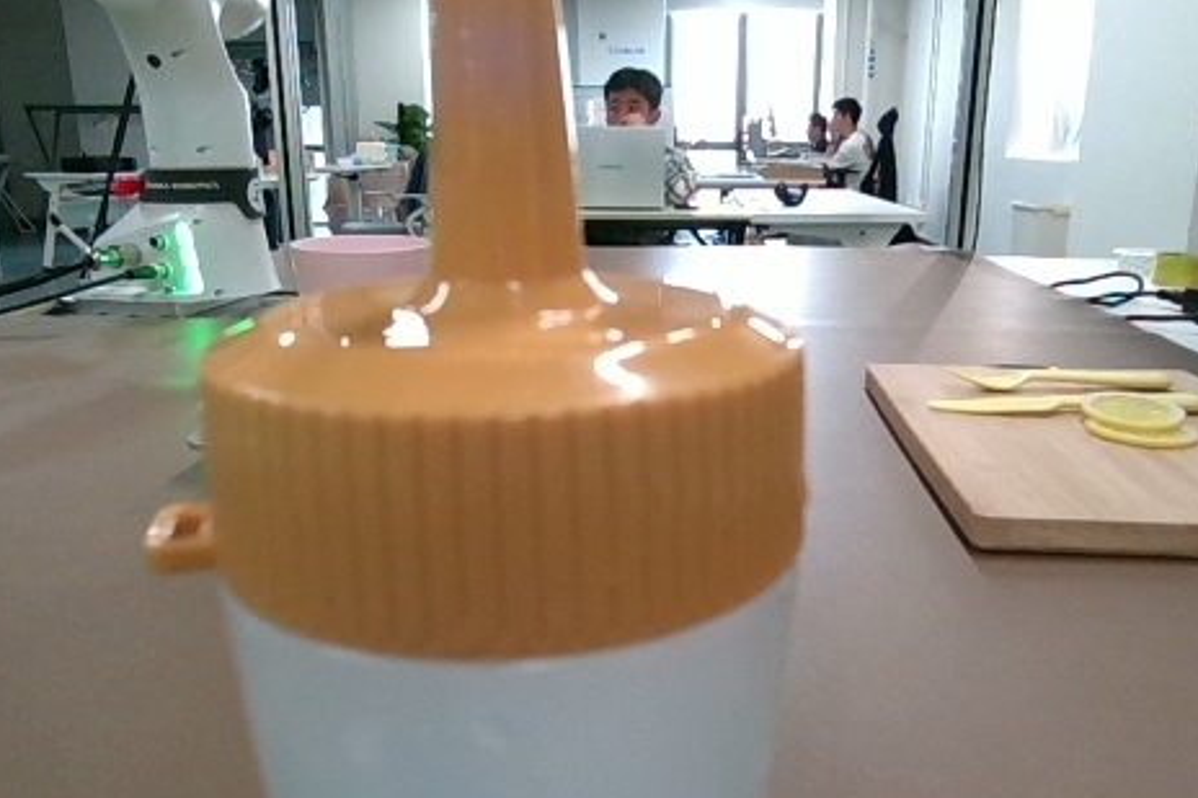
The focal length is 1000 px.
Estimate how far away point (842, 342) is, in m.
0.938
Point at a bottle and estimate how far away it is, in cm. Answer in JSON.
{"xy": [494, 528], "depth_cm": 7.0}
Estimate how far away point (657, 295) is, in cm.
8.7
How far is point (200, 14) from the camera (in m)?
1.011
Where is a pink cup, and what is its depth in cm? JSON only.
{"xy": [339, 262], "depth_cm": 51.9}
